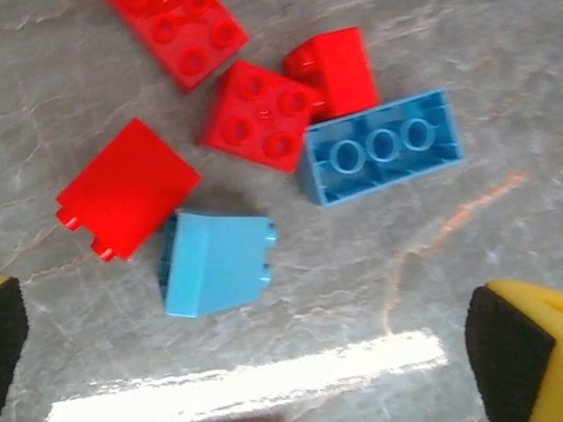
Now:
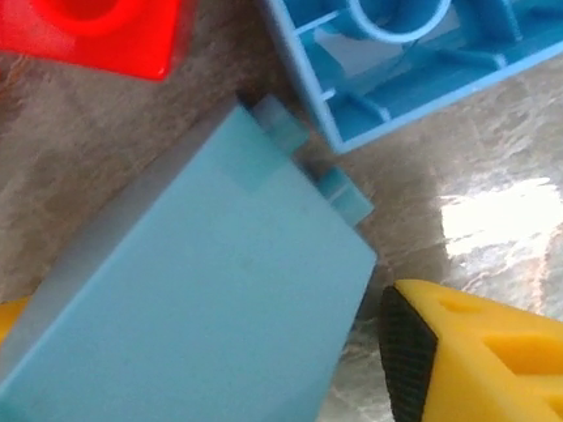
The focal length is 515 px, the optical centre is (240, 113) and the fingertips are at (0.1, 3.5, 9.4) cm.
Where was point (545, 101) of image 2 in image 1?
[399, 205]
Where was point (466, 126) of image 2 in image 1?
[369, 211]
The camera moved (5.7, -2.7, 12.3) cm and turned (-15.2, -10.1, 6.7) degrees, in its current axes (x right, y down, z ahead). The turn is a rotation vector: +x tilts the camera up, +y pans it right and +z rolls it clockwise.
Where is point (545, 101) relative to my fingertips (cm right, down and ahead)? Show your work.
In image 1: (399, 205)
Lens distortion: small
Without the rotation = (399, 205) rotated by (15.2, 10.1, -6.7) degrees = (506, 43)
Disparity in y = 43 − 101 = -58 px
Pixels from centre = 43 − 113 = -70 px
Depth = (focal length × move down − pixels from centre × move ahead) ÷ disparity = (515 × (-2.7) − (-70) × 12.3) ÷ (-58) = (-1390.5 − (-861)) ÷ (-58) = -529.5 ÷ (-58) = 9.1 cm
Right of the camera = (x − centre x) × depth ÷ focal length = (545 − 240) × 9.1 ÷ 515 = 5.4 cm
Down from the camera = (y − centre y) × depth ÷ focal length = (101 − 113) × 9.1 ÷ 515 = -0.2 cm
From the fingertips = (right, down, depth) − fingertips = (5.4, -0.2, 9.1) − (0.1, 3.5, 9.4) = (5.3, -3.7, -0.3) cm
If I closed now, would that point be between the fingertips? no
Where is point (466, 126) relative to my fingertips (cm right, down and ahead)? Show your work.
In image 1: (369, 211)
Lens distortion: small
Without the rotation = (369, 211) rotated by (15.2, 10.1, -6.7) degrees = (472, 53)
Disparity in y = 53 − 126 = -73 px
Pixels from centre = 53 − 113 = -60 px
Depth = (focal length × move down − pixels from centre × move ahead) ÷ disparity = (515 × (-2.7) − (-60) × 12.3) ÷ (-73) = (-1390.5 − (-738)) ÷ (-73) = -652.5 ÷ (-73) = 8.9 cm
Right of the camera = (x − centre x) × depth ÷ focal length = (466 − 240) × 8.9 ÷ 515 = 3.9 cm
Down from the camera = (y − centre y) × depth ÷ focal length = (126 − 113) × 8.9 ÷ 515 = 0.2 cm
From the fingertips = (right, down, depth) − fingertips = (3.9, 0.2, 8.9) − (0.1, 3.5, 9.4) = (3.8, -3.3, -0.5) cm
If I closed now, would that point be between the fingertips? no
